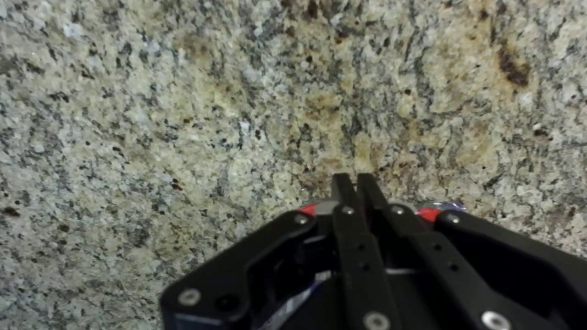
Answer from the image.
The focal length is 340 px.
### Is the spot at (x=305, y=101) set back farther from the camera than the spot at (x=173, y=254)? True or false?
false

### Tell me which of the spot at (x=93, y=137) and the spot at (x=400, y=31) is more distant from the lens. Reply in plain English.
I'd go with the spot at (x=93, y=137).

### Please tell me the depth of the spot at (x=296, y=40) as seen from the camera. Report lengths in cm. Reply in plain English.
20.7 centimetres or so.

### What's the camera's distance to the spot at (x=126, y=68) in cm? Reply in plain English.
It's about 21.9 centimetres away.

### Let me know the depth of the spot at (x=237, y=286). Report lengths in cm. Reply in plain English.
Approximately 9.1 centimetres.

